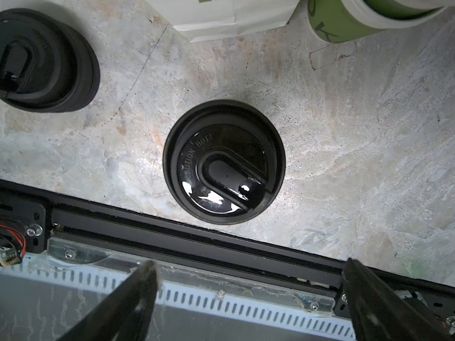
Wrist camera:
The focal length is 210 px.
to reach the black lid at (224, 161) do the jaws go right? (yes/no)
no
How much distance separates the camera from the black lid at (224, 161) (centimetres)? Answer in a sentence.
It's 13.8 centimeters away.
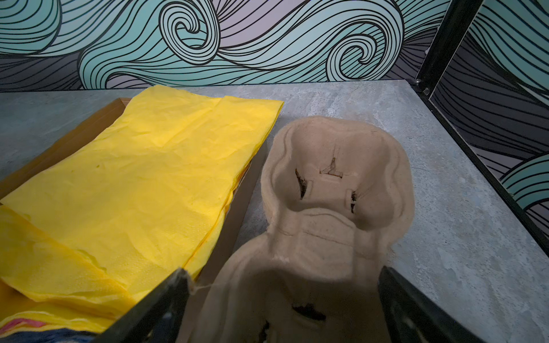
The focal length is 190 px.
to reach the tan pulp carrier at (335, 183) do the jaws go right? (yes/no)
yes
How much distance separates the camera from the tan pulp carrier at (335, 183) (centimetres)? Answer in a sentence.
It's 18.0 centimeters away.
